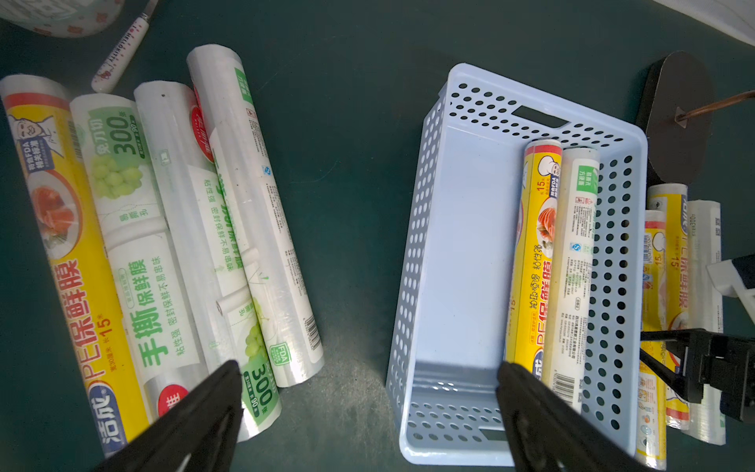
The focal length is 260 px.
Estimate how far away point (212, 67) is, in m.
0.239
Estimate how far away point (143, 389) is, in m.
0.219
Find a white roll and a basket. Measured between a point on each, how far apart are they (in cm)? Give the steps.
White roll: pixel (263, 236), depth ≈ 23.7 cm
Basket: pixel (491, 113), depth ≈ 30.2 cm
Difference across the image ≈ 26.7 cm
Depth difference = 30.2 - 23.7 = 6.5 cm
Total distance = √(difference across the image² + depth difference²) = √(26.7² + 6.5²) = 27.5 cm
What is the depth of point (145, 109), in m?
0.226
